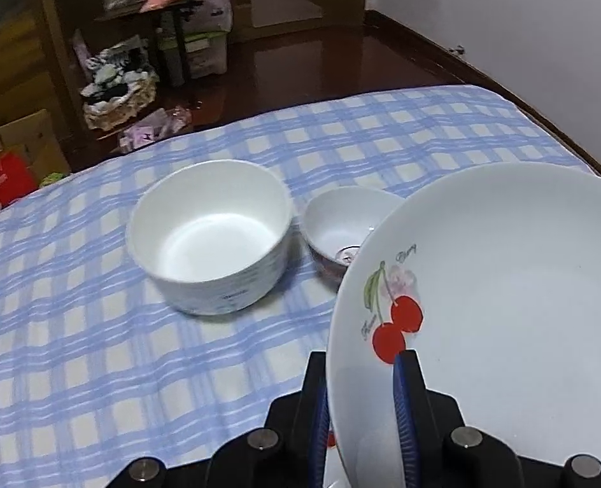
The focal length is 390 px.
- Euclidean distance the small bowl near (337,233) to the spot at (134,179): 27 centimeters.
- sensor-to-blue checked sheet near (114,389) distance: 30 centimeters.
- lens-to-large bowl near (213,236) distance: 40 centimeters.
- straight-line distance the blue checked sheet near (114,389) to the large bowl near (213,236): 18 centimeters.
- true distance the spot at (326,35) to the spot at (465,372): 219 centimeters.
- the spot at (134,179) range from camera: 46 centimeters.
